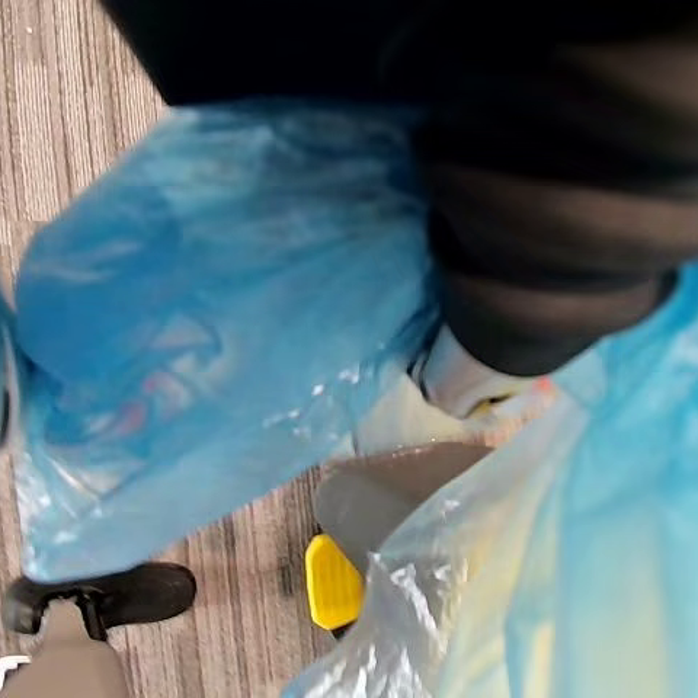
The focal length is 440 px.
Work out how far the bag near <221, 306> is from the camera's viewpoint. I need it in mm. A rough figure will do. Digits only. 78
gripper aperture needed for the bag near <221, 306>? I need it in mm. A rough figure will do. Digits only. 77
